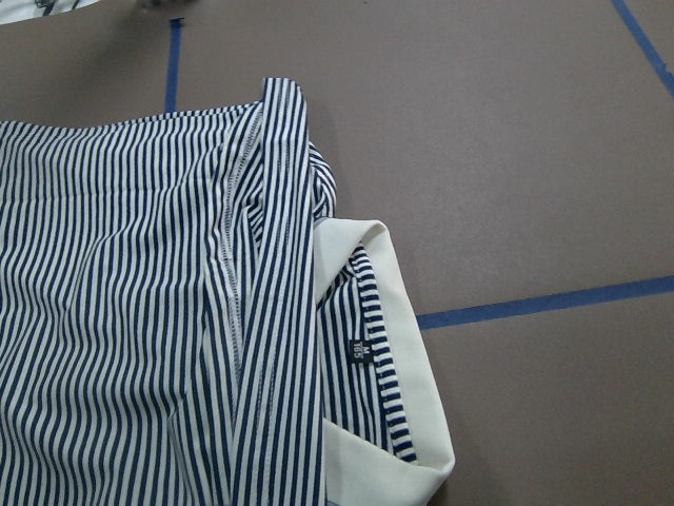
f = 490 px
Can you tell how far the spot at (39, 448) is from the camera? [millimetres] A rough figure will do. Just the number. 274
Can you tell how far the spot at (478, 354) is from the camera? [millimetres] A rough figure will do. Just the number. 291
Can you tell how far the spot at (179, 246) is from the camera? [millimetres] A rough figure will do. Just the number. 333
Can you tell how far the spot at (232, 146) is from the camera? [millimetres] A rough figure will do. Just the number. 367
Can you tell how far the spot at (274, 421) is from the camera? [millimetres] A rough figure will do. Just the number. 259
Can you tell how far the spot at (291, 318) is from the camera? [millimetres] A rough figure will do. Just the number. 288
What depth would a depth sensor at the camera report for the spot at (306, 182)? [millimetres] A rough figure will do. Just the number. 337
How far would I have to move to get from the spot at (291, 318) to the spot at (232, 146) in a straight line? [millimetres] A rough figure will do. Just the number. 152
